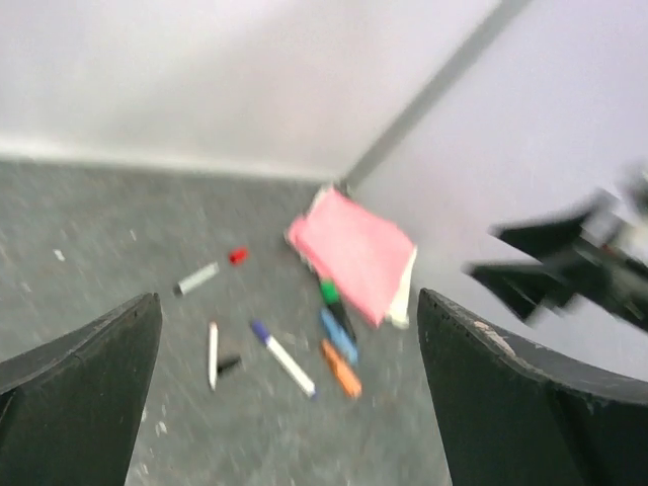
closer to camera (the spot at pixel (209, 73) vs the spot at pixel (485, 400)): spot at pixel (485, 400)
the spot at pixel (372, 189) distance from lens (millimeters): 1006
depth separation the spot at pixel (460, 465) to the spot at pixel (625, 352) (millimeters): 595
